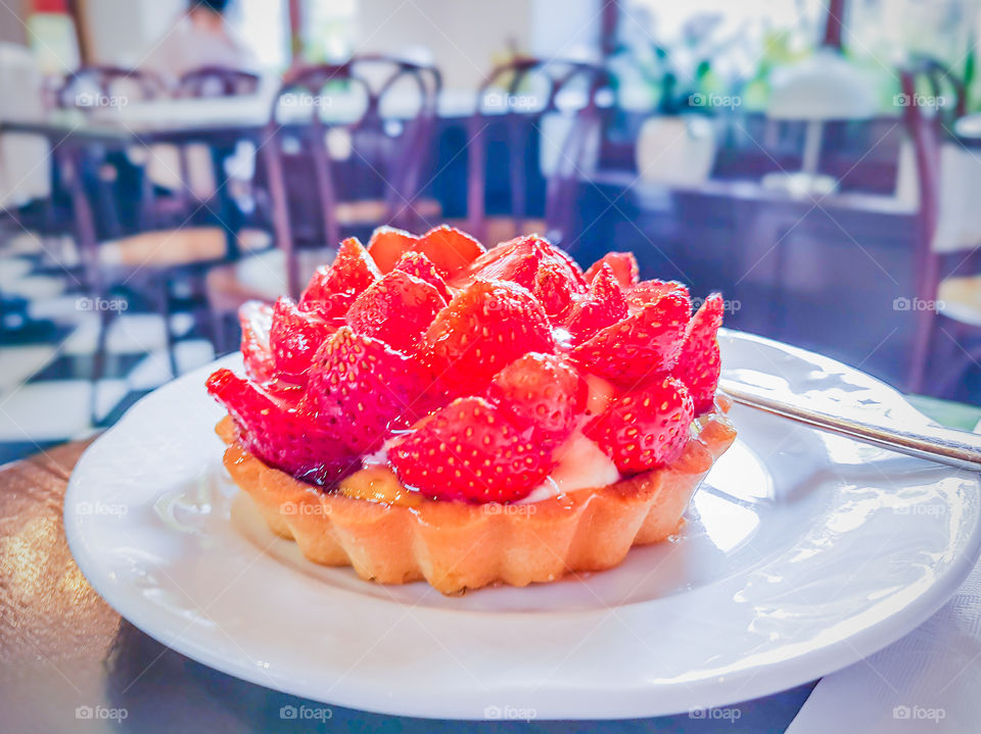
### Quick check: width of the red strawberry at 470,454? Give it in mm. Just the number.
20

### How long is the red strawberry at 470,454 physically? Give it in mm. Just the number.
30

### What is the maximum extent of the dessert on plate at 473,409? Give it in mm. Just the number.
102

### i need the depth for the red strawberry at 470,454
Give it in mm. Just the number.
217

